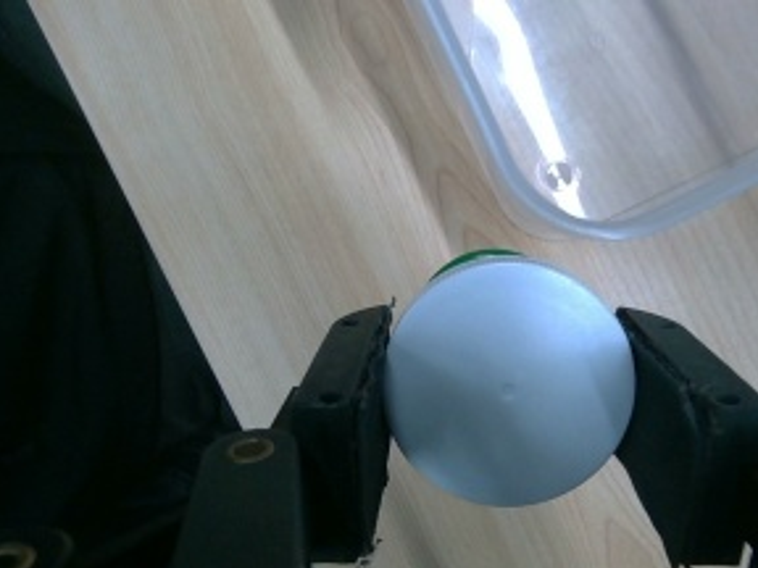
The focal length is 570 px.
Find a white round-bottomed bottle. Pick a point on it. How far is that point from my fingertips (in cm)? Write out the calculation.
Where the fingertips would meet: pixel (497, 348), depth ≈ 11.2 cm
White round-bottomed bottle: pixel (506, 382), depth ≈ 8.7 cm
Ahead = object depth − fingertip depth = 8.7 − 11.2 = -2.5 cm
Right of the fingertips ≈ -0.1 cm
Down from the fingertips ≈ 0.4 cm
Total distance = √(ahead² + right² + down²) = √((-2.5)² + (-0.1)² + 0.4²) = 2.5 cm
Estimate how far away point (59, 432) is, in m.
0.324
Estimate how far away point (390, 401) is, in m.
0.089
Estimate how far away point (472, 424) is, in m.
0.088
